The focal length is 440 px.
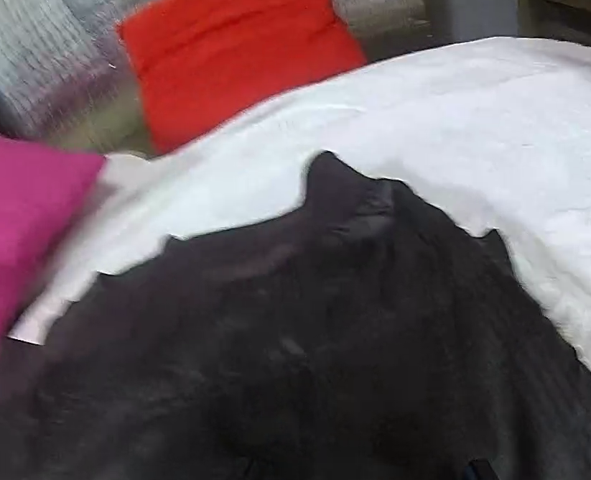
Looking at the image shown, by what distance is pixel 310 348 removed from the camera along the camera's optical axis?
18.7cm

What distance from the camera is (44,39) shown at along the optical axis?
825mm

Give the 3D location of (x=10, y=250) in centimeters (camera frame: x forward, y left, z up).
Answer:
(45.3, 33.9, 1.0)

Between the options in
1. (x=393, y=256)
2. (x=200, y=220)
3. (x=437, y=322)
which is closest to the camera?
(x=437, y=322)

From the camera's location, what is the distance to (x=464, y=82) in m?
0.464

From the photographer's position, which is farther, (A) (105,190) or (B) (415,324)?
(A) (105,190)

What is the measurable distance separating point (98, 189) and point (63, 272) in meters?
0.146

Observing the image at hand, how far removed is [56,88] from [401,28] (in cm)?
77.5

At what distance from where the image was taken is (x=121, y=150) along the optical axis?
40.61 inches

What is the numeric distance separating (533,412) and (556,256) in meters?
0.129

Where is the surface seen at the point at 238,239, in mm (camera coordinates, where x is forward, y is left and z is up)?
(317, 40, 1)

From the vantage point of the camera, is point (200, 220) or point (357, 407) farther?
point (200, 220)

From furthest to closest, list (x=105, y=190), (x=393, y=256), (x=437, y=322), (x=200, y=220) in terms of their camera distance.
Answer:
(x=105, y=190) > (x=200, y=220) > (x=393, y=256) > (x=437, y=322)

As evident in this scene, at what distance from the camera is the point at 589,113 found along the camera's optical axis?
0.335 m

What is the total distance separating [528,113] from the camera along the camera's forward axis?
0.365 metres

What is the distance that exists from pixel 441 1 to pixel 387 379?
965 mm

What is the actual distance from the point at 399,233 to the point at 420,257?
0.024 meters

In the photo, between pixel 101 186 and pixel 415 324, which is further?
pixel 101 186

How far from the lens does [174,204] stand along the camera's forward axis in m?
0.477

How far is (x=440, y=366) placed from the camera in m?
0.156

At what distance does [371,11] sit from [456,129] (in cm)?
62.0

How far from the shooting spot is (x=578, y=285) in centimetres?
20.2

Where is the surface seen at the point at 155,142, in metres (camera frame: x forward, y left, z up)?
(0.773, 0.254, 0.186)
